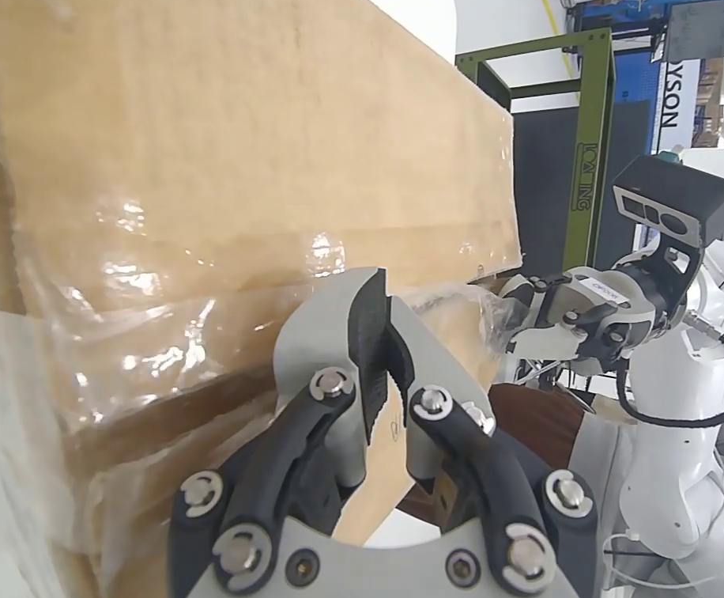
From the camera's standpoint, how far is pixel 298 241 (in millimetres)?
127

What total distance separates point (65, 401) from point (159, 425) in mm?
21

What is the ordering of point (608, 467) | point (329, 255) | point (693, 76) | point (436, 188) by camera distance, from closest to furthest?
1. point (329, 255)
2. point (436, 188)
3. point (608, 467)
4. point (693, 76)

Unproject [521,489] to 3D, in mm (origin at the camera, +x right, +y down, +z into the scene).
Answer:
(29, 34, 65)

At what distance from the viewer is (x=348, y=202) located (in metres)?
0.146

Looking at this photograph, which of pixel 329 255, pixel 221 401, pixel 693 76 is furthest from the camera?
pixel 693 76

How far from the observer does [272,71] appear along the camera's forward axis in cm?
10.9

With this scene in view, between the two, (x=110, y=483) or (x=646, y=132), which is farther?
(x=646, y=132)

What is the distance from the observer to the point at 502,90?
45.37 inches

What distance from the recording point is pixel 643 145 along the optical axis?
1046mm

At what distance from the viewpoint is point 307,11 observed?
117 mm

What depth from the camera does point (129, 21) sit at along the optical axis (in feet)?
0.259

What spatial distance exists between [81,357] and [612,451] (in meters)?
0.914

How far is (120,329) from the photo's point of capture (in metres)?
0.084

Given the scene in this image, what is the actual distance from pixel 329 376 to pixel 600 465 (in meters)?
0.852

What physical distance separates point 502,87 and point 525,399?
94.6cm

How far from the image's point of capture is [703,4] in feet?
9.105

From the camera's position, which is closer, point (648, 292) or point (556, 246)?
point (648, 292)

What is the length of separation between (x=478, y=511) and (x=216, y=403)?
73mm

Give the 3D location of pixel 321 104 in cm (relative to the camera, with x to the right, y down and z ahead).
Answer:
(-1.4, -6.5, 12.6)

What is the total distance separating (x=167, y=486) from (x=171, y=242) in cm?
5.9

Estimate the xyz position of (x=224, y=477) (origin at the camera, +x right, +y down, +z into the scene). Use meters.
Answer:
(-0.028, 0.036, 0.076)

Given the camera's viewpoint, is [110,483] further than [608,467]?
No
